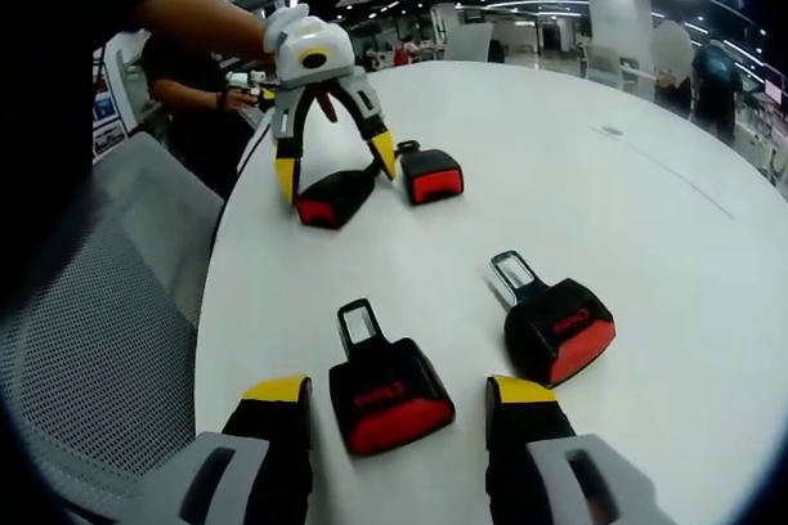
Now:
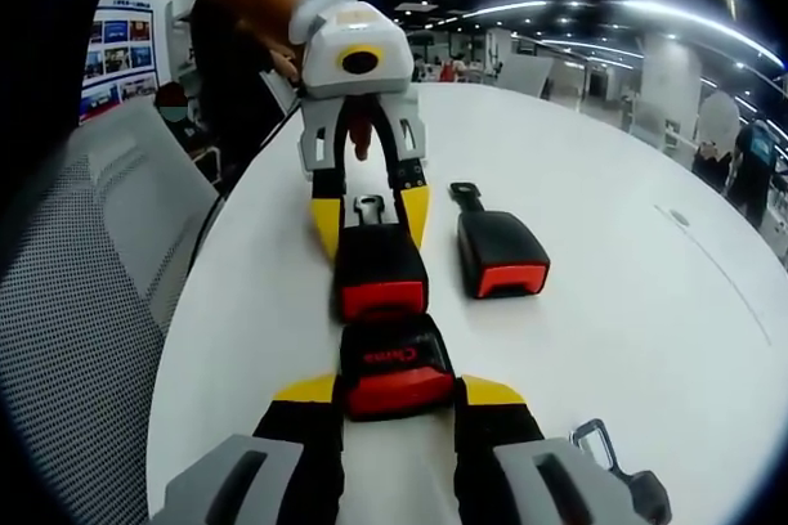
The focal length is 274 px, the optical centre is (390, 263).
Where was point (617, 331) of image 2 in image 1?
[536, 205]
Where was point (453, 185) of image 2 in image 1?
[399, 144]
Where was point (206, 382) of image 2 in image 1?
[238, 306]
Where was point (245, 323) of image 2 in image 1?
[261, 263]
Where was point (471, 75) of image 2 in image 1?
[424, 53]
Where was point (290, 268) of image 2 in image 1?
[287, 224]
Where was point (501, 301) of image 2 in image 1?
[435, 203]
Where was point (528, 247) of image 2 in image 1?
[444, 162]
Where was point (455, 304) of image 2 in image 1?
[404, 212]
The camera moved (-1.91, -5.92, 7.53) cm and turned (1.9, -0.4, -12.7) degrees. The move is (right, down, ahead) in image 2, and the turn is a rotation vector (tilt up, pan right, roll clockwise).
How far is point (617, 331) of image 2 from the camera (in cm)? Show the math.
Match in image 1: (536, 205)
Lens distortion: too large to triangulate
Estimated depth ≈ 13.2 cm
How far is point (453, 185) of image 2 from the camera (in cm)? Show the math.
Match in image 1: (399, 144)
Lens distortion: too large to triangulate
Estimated depth ≈ 27.3 cm
